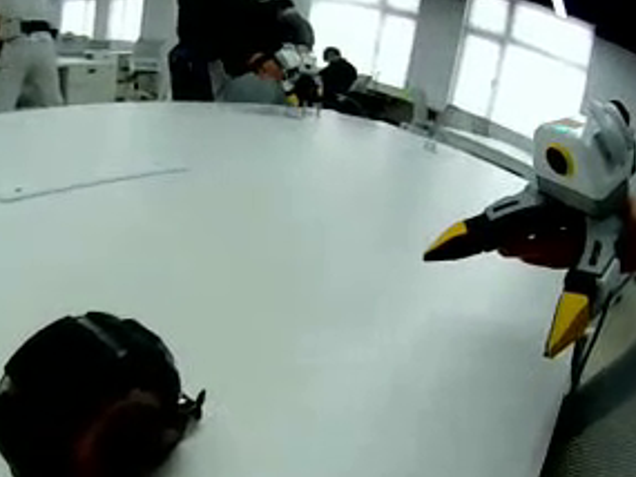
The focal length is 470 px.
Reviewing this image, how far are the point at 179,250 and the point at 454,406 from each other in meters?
0.294

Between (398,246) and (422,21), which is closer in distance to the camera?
(398,246)

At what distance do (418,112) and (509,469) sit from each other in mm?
4797

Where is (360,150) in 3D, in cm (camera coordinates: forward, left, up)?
(125.4, -11.9, 23.7)

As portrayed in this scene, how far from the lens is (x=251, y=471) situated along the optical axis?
0.760 feet

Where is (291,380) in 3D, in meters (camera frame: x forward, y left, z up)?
(0.315, 0.017, -0.097)

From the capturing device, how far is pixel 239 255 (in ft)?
1.567

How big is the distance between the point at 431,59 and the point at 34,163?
18.592 ft

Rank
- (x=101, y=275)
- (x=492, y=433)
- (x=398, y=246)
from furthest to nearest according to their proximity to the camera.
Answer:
(x=398, y=246) > (x=101, y=275) > (x=492, y=433)

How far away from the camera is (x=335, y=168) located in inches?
38.30

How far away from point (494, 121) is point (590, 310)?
553.8cm

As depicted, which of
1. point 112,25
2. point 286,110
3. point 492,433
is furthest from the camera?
point 112,25

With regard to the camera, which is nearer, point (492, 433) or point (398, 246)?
point (492, 433)

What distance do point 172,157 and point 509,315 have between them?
584 millimetres

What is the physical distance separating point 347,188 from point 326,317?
1.540ft

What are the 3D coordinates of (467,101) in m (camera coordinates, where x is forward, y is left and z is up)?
(5.472, -1.884, 1.724)

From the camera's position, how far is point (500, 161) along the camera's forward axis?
2940 mm

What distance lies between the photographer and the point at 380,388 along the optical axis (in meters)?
0.333

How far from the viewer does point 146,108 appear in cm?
125.3

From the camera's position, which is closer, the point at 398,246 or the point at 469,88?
the point at 398,246

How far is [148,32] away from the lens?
6.007 m

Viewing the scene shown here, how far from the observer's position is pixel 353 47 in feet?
19.585

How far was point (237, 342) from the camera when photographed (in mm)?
338
